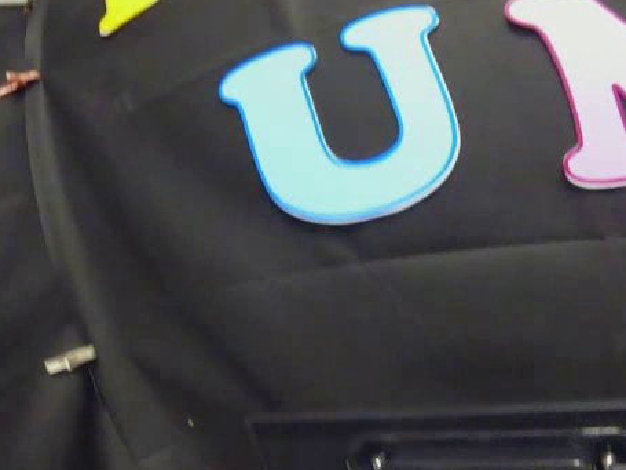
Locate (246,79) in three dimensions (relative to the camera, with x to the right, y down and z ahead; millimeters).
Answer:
(-103, -283, 661)

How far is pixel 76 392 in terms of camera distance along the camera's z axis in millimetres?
788

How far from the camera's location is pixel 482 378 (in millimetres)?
529

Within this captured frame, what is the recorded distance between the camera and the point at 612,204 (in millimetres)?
458

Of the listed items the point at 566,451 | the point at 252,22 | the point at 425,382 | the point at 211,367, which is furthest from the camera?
the point at 211,367

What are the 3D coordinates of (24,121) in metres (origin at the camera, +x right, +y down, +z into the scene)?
(-0.678, -0.365, 0.894)

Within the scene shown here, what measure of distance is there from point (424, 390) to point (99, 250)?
2.202 feet

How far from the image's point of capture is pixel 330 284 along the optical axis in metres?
0.618

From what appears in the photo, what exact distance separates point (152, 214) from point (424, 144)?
1.534 ft

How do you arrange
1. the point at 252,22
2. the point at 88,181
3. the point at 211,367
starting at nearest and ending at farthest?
1. the point at 252,22
2. the point at 211,367
3. the point at 88,181

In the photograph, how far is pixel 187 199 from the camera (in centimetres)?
72.1

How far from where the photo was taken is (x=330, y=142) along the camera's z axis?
2.000 ft

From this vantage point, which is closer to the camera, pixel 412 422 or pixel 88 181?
pixel 412 422

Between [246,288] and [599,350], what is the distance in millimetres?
508

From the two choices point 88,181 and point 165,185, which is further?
point 88,181

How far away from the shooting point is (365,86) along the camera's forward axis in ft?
1.921

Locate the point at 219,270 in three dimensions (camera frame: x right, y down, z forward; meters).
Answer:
(-0.147, 0.060, 0.700)

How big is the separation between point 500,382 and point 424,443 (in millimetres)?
335

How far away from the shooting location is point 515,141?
50.8 centimetres

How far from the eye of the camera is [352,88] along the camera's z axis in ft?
1.946

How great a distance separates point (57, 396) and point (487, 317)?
31.85 inches

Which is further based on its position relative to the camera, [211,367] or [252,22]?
[211,367]

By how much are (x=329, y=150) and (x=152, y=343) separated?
51.4cm
